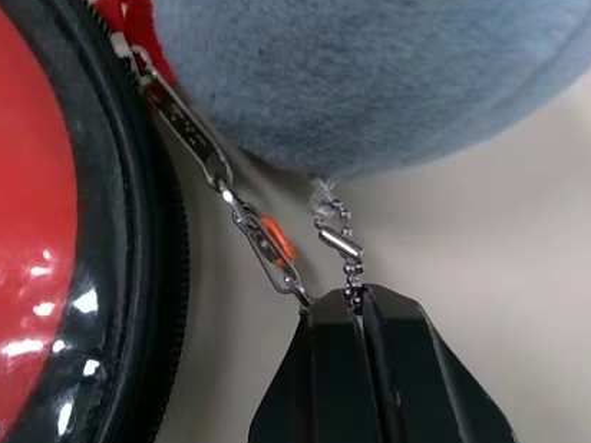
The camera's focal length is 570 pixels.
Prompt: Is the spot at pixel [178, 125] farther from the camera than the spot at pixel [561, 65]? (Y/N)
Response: Y

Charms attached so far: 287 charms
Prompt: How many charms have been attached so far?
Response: 287 charms

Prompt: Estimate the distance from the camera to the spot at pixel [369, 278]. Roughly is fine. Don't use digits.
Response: ten centimetres

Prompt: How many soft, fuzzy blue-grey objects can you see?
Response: Just one

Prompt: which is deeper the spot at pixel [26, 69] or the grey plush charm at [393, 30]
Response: the spot at pixel [26, 69]

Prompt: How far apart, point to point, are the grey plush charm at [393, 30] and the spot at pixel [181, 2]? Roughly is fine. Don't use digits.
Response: three centimetres

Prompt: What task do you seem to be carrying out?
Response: I seem to be handling the ball chain of a plush charm next to a bag's zipper pull.

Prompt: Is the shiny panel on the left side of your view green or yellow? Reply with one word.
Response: Red

